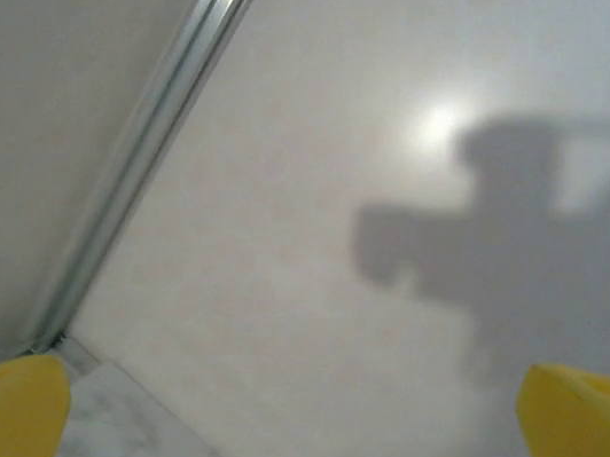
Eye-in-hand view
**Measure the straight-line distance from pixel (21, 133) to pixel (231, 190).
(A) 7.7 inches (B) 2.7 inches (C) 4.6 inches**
A

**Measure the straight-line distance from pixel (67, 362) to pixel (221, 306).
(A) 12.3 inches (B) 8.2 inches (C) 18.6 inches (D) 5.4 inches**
B

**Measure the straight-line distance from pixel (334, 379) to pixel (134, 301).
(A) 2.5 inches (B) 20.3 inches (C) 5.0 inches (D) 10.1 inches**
D

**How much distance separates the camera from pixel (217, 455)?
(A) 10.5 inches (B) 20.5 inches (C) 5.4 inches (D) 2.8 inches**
B

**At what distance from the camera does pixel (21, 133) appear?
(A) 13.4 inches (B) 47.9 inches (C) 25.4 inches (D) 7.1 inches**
A

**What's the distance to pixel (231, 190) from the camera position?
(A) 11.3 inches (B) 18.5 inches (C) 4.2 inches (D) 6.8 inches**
B

